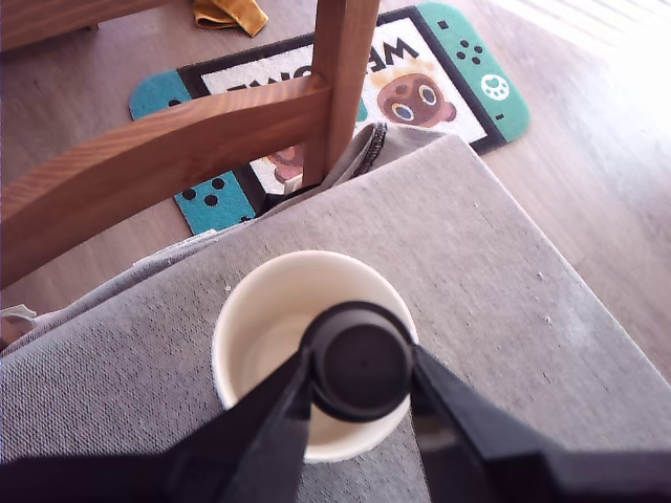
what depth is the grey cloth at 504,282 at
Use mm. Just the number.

308

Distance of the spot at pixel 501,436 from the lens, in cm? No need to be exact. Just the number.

8

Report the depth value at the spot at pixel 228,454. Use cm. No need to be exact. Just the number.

8

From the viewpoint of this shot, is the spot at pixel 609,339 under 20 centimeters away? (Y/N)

N.

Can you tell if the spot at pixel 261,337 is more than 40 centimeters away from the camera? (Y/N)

N.

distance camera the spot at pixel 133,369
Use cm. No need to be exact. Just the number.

24

